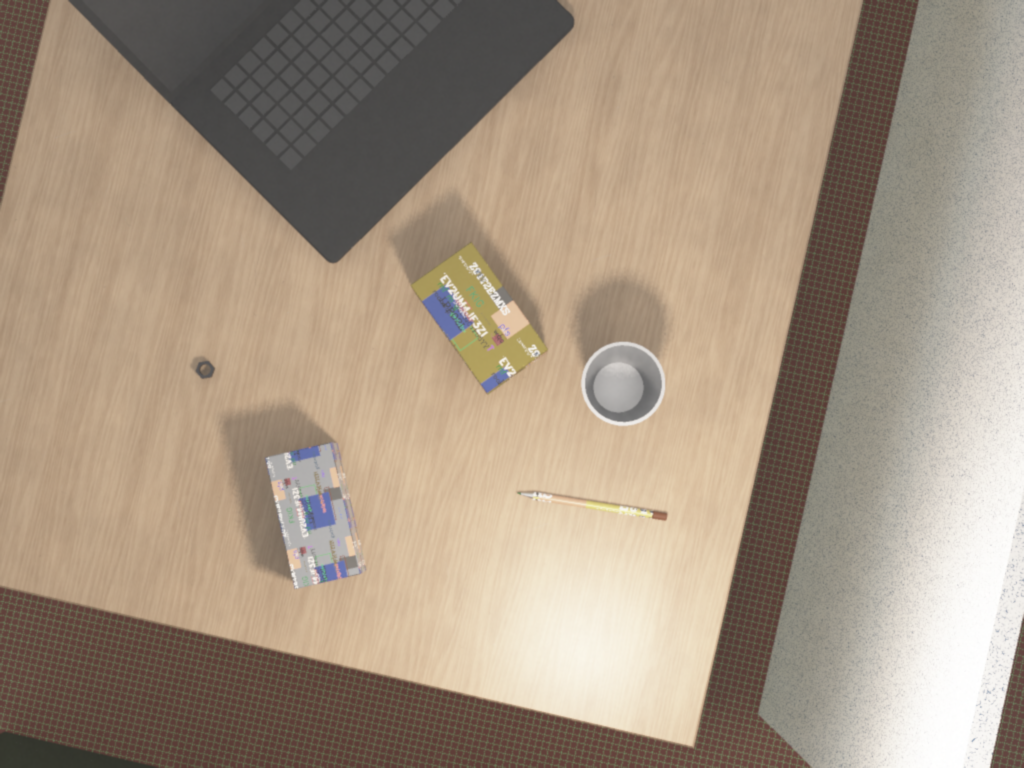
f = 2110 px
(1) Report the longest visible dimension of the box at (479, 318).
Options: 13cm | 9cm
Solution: 13cm
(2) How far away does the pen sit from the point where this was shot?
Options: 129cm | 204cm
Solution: 204cm
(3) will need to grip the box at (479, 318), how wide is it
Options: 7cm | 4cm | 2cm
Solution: 7cm
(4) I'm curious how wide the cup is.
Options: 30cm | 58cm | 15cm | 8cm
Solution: 8cm
